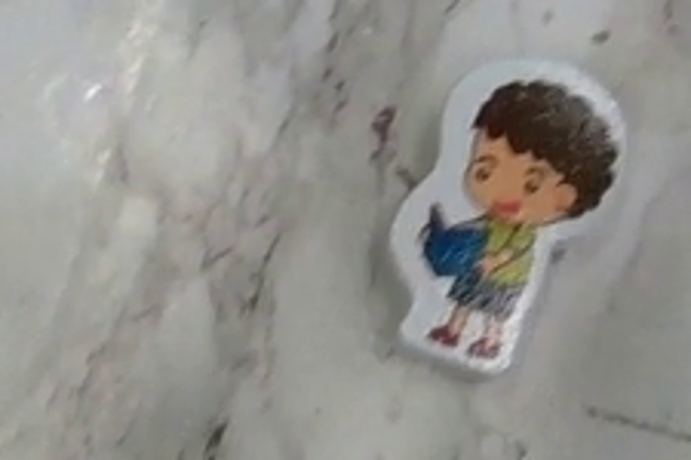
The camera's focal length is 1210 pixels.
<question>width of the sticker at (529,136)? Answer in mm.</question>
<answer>Around 23 mm.</answer>
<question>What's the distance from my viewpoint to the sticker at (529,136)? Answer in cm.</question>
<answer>Around 18.8 cm.</answer>
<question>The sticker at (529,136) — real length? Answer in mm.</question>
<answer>Around 50 mm.</answer>
